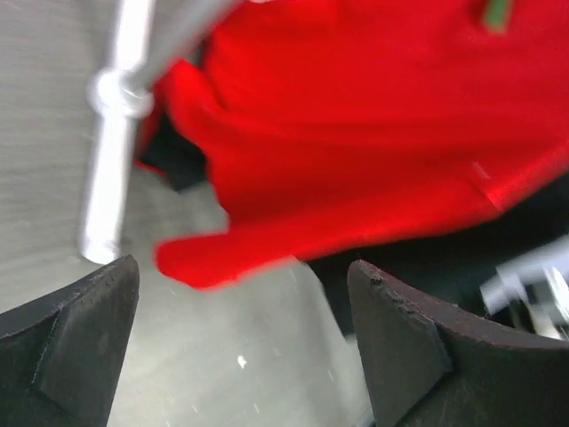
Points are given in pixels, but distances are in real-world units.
Q1. Can you estimate how far the spot at pixel [526, 177] is from the spot at pixel [174, 333]? Tell me briefly.
A1. About 0.361 meters.

Q2. how far apart the spot at pixel [489, 343] and the spot at pixel [425, 235]
Tell me briefly.
A2. I'd say 0.251 meters.

Q3. Distance of the spot at pixel [425, 235] from the lens? Tell me briefly.
A3. Around 0.304 meters.

Q4. Determine whether the spot at pixel [34, 239] or the spot at pixel [526, 177] is closer to the camera. Tell me briefly.
A4. The nearer one is the spot at pixel [526, 177].

Q5. Between the spot at pixel [166, 326] and the spot at pixel [34, 239], how far is it? Tell me briefly.
A5. It comes to 0.164 meters.

